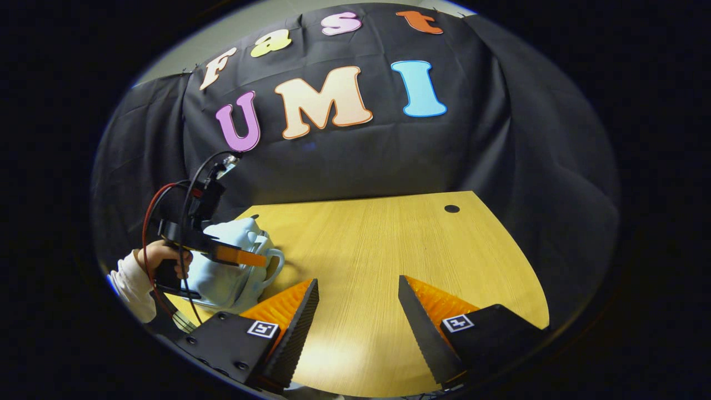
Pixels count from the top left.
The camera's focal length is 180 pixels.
Q1. How far from the surface at (406,299) is the surface at (365,329)? Reply in plain English.
A1. They're about 0.220 metres apart.

Q2. How far from the surface at (250,275) is the surface at (328,73)? Reply in plain English.
A2. They're about 0.833 metres apart.

Q3. How far from the surface at (259,113) is the surface at (316,228)? Reply in plain English.
A3. They're about 0.645 metres apart.

Q4. Okay, the surface at (316,262) versus the surface at (250,275): which one's closer to the camera? Reply in plain English.
A4. the surface at (250,275)

Q5. The surface at (365,329) is it farther from camera than the surface at (316,228)? (yes/no)
A5. no

Q6. Can you tell me whether the surface at (406,299) or the surface at (259,113) is closer to the camera? Reply in plain English.
A6. Looks like the surface at (406,299).

